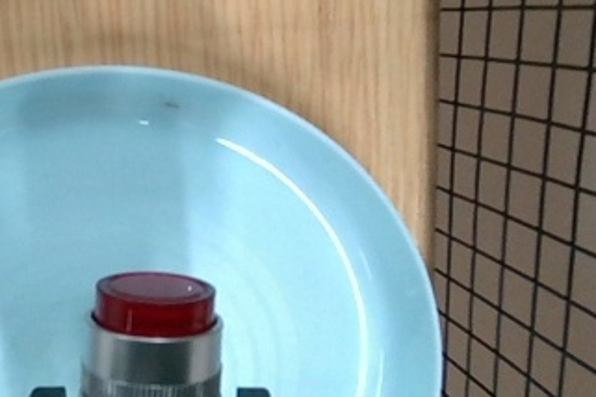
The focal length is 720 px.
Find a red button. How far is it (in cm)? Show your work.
Location: (143, 303)
Edge pixels: (95, 304), (212, 304)
Size in pixels = 212 - 95 = 117 px
Real size ≈ 2.2 cm
Depth = focal length × real size / size in pixels = 720 × 2.2 / 117 = 13.5 cm
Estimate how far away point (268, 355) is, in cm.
20.9
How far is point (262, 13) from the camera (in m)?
0.191
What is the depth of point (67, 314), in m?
0.197
